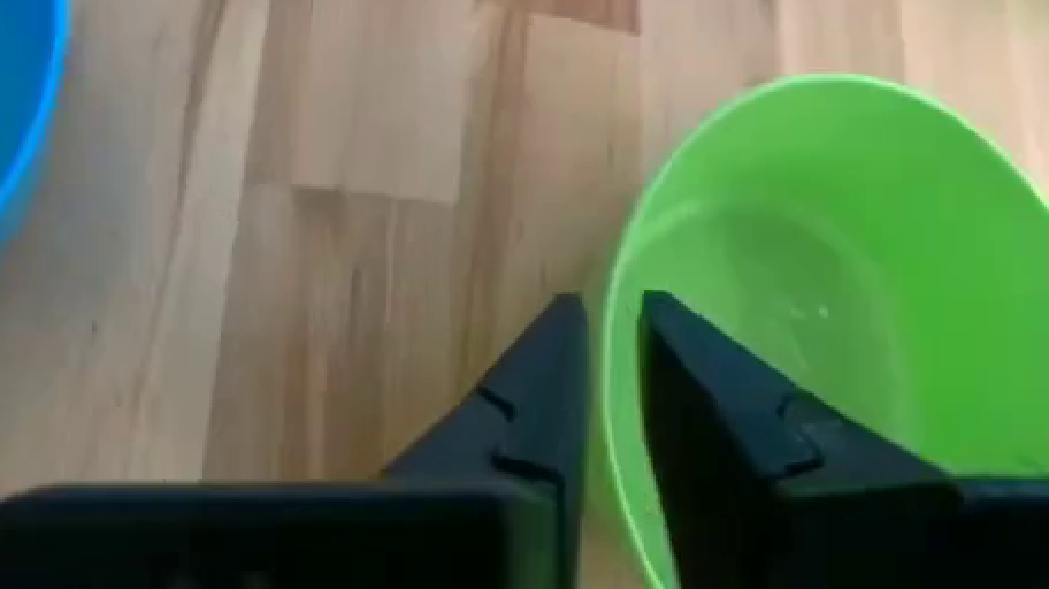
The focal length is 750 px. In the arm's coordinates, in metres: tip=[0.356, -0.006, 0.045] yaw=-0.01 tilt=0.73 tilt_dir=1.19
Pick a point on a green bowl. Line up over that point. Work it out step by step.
Green bowl: at (879, 320)
Where the gripper would land: (518, 355)
Error right in the image ~ 0.090 m
Error up in the image ~ 0.011 m
Image right, in the arm's axes = (cos(yaw), sin(yaw)) = (cos(-0.01), sin(-0.01)) = (1.000, -0.010)
Image up, in the arm's axes = (-sin(yaw), cos(yaw)) = (0.010, 1.000)
Move = error right * image right + error up * image up = 0.090 * (1.000, -0.010) + 0.011 * (0.010, 1.000) = (0.090, 0.010) m
Goal = tip + move = (0.356, -0.006) + (0.090, 0.010) = (0.446, 0.004) m
Distance to move = sqrt(0.090**2 + 0.010**2) = 0.091 m
Already lined up (within 0.02 m)? 0.091 >= 0.02, so no
